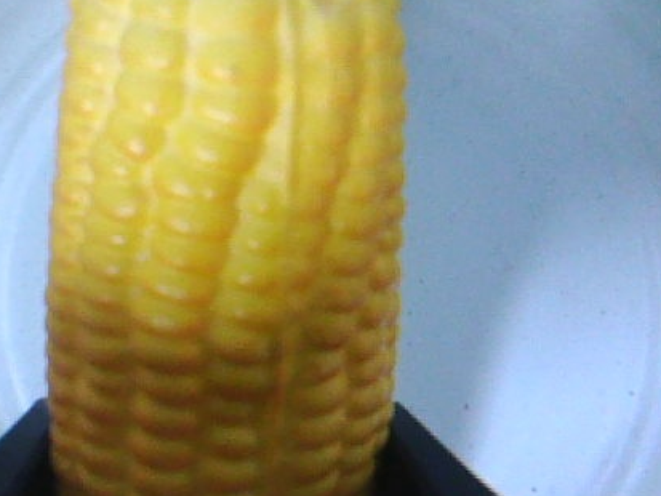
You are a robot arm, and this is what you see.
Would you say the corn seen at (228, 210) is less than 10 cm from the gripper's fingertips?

Yes

